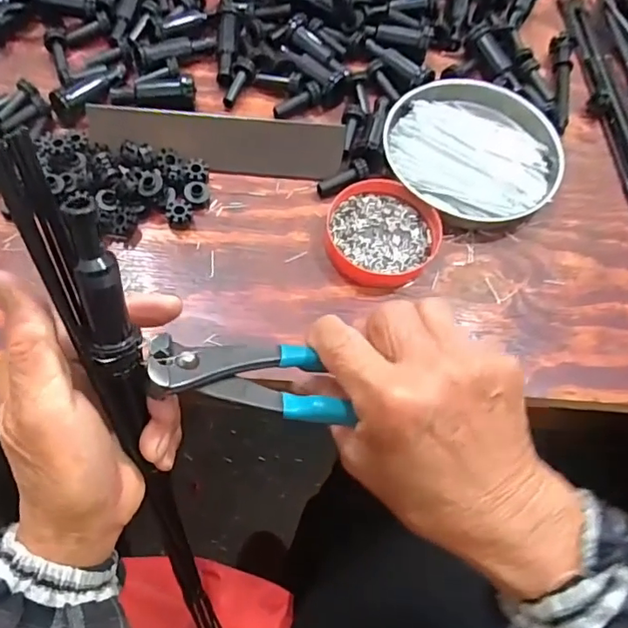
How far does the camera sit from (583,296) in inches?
16.58

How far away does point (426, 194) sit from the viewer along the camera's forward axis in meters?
0.439

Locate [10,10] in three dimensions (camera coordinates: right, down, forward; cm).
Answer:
(-25.8, -24.9, 47.0)

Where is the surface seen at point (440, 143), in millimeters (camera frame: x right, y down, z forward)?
(94, -127, 466)

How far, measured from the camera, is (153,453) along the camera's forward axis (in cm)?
24.3

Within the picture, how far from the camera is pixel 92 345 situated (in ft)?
0.701

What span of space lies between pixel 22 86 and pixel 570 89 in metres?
0.444

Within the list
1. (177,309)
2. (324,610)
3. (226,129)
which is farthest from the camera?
(324,610)

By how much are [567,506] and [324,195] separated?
0.277 meters

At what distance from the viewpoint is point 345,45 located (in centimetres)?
50.1

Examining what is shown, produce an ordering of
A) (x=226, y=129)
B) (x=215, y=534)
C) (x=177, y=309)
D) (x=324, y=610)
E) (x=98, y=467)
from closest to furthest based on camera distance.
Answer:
(x=98, y=467) < (x=177, y=309) < (x=226, y=129) < (x=324, y=610) < (x=215, y=534)

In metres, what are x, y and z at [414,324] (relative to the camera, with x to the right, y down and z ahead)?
(0.042, 0.007, 0.245)

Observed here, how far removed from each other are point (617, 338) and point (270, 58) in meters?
0.344

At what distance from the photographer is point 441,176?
0.446 metres

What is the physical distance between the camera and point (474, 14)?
53.7 cm

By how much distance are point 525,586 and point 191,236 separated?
0.306 meters

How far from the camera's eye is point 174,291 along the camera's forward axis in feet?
1.233

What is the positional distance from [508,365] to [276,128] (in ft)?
1.022

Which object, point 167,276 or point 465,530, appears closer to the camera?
point 465,530

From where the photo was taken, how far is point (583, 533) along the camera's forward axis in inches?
9.10

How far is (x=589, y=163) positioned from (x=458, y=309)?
0.591 feet

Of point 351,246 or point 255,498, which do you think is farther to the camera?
point 255,498

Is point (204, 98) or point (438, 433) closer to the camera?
point (438, 433)
